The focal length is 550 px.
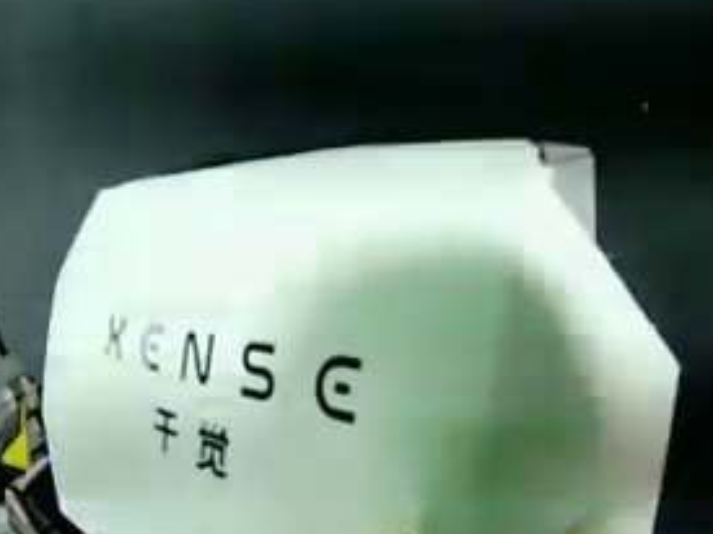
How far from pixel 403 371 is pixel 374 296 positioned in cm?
2.0

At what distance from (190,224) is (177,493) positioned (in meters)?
0.092

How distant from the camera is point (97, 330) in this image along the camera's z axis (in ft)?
0.686

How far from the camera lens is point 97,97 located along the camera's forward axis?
11.09 inches

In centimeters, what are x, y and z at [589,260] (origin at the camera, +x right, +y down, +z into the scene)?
(5.1, -0.2, 11.3)

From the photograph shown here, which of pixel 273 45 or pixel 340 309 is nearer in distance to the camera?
pixel 340 309

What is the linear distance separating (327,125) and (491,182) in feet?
0.271

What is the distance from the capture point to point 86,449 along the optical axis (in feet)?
0.684

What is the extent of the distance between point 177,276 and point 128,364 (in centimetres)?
4.2

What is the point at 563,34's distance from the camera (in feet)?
0.429

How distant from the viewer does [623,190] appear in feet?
0.434

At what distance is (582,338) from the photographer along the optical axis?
11.2 centimetres

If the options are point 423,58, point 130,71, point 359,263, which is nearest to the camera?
point 359,263

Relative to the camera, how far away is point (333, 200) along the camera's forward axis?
14.6cm

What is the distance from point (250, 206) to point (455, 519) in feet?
0.352

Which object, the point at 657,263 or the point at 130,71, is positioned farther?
the point at 130,71

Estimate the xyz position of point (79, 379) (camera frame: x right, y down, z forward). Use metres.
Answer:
(-0.124, 0.044, 0.214)

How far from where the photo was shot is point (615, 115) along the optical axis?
128 millimetres

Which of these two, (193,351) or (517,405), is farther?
(193,351)

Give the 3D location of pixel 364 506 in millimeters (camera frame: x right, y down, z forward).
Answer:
(0, 61, 131)

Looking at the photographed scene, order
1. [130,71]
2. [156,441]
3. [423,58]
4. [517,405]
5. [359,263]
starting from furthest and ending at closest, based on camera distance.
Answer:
[130,71]
[156,441]
[423,58]
[359,263]
[517,405]

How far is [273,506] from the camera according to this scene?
0.481 feet

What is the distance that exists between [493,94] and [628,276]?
65 mm
